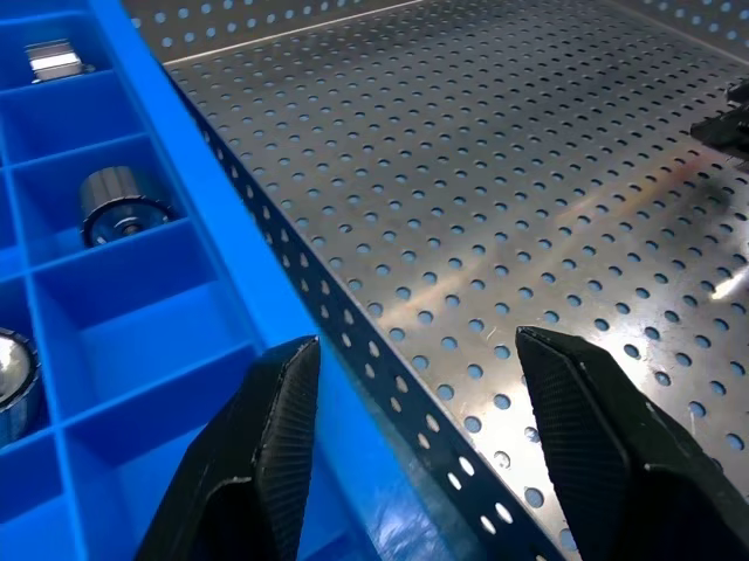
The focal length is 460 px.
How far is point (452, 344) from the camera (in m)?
0.200
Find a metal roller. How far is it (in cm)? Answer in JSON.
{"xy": [123, 203], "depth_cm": 16.6}
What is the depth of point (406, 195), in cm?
25.3
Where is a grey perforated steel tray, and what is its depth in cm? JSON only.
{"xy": [476, 170], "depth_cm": 26.8}
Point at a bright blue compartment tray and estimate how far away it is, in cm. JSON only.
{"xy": [149, 324], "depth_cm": 17.1}
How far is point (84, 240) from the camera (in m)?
0.166
